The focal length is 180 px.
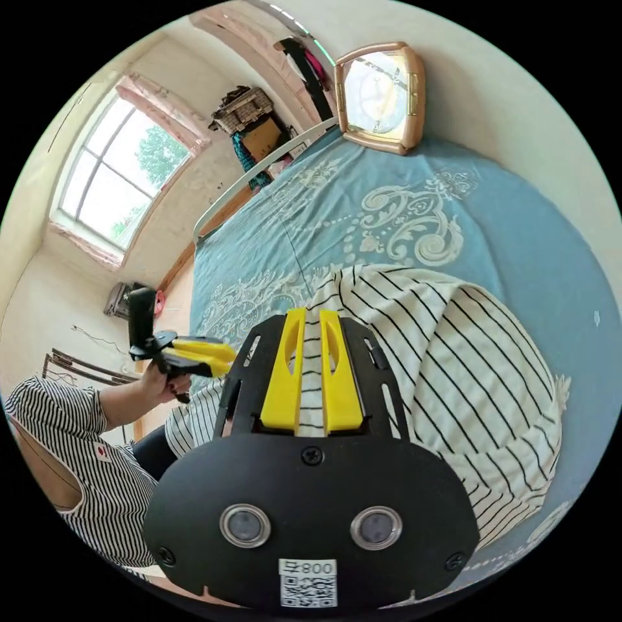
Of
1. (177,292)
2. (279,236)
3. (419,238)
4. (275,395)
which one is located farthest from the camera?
(177,292)

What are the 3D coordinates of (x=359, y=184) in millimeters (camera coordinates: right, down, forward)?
(110, -311, 354)

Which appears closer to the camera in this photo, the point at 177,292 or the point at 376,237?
the point at 376,237

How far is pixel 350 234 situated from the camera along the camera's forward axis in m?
0.314

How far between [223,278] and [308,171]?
1.461ft

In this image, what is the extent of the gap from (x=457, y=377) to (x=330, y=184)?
1.631 feet

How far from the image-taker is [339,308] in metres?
0.260

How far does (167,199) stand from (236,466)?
2.865 meters

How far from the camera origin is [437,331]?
191 millimetres

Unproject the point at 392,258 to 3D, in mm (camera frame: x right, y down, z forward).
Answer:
(122, -91, 258)

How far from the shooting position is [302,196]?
1.458ft

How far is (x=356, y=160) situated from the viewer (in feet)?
1.302

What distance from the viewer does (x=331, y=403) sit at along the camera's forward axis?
65 millimetres

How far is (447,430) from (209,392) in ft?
1.389

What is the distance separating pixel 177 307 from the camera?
192.4 cm

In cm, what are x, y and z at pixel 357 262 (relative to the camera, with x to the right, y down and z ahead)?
(7.3, -9.1, 28.7)

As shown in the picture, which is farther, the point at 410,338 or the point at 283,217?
the point at 283,217

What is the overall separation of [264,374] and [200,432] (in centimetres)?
41.3

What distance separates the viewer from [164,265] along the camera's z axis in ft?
7.447

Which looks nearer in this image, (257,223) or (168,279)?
(257,223)

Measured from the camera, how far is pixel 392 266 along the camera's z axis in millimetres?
241

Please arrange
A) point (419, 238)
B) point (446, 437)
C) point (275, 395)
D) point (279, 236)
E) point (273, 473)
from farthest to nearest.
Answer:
point (279, 236) → point (419, 238) → point (446, 437) → point (275, 395) → point (273, 473)

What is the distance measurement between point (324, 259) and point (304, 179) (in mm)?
367
